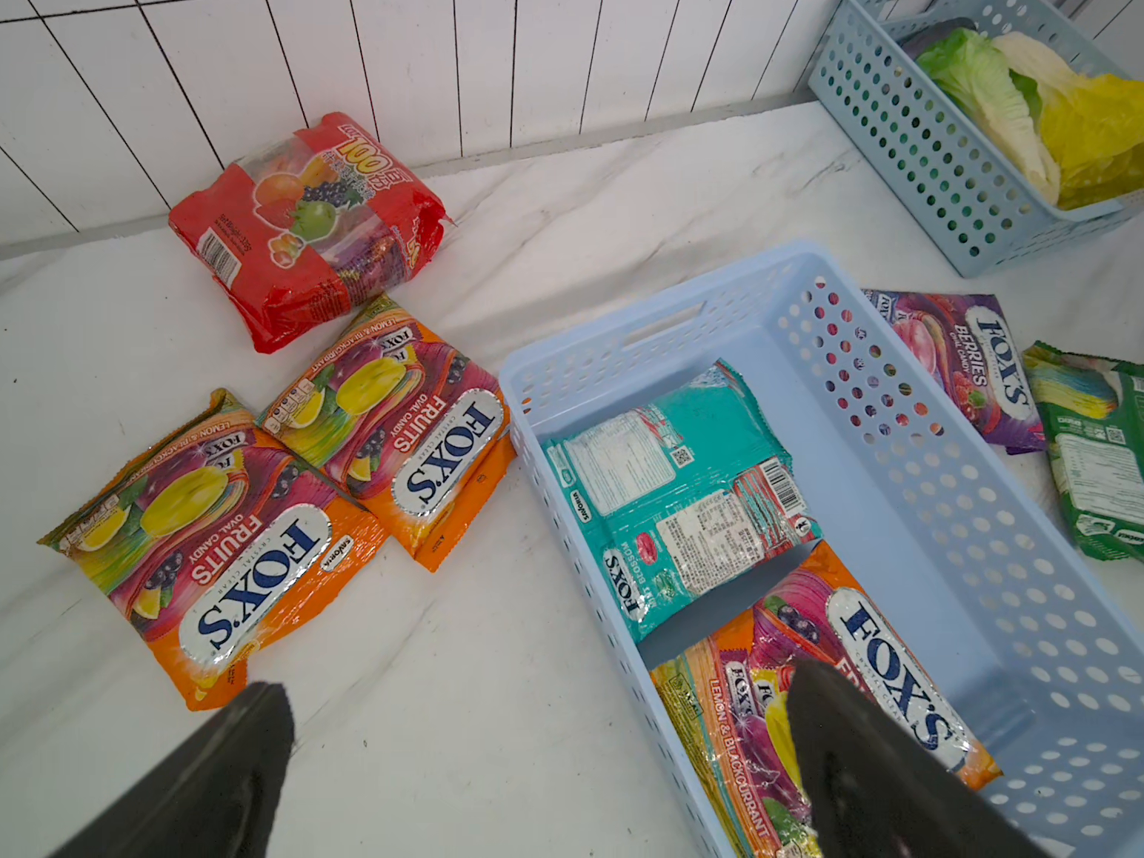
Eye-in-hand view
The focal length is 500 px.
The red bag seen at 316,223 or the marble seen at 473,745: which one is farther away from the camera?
red bag
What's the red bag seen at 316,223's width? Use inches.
5.9
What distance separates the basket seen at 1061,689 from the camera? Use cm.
29.1
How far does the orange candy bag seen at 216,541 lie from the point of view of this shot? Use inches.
11.6
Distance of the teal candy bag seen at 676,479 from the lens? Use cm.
32.2
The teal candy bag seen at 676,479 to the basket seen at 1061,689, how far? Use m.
0.244
